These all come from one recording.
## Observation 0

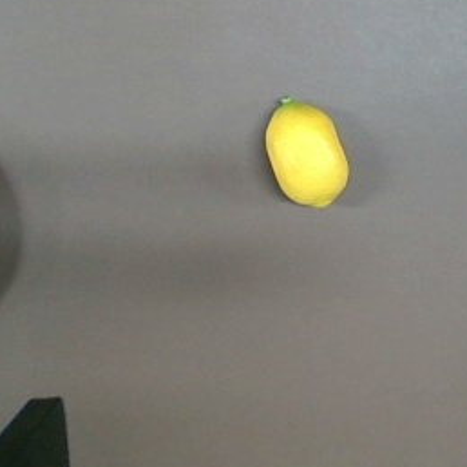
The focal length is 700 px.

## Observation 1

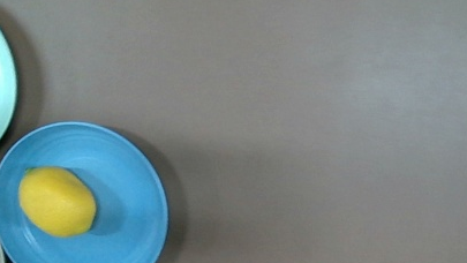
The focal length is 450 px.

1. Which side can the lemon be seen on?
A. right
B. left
B
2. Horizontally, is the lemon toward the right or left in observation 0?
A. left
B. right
B
